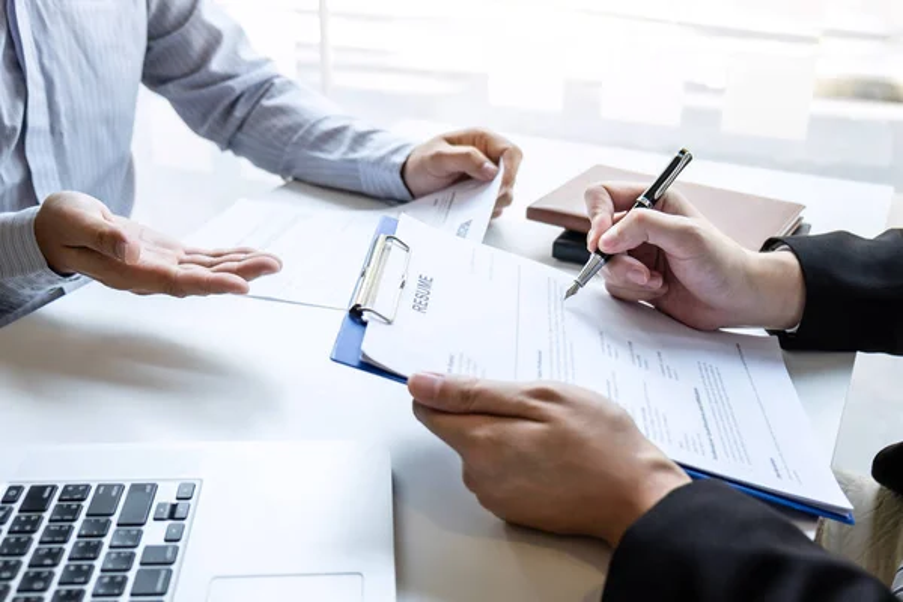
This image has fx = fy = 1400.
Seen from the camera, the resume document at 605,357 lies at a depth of 81.5 cm.
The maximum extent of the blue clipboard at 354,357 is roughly 29.3 cm.
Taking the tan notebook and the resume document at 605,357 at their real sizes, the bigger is the resume document.
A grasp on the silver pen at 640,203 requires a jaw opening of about 1.3 cm.
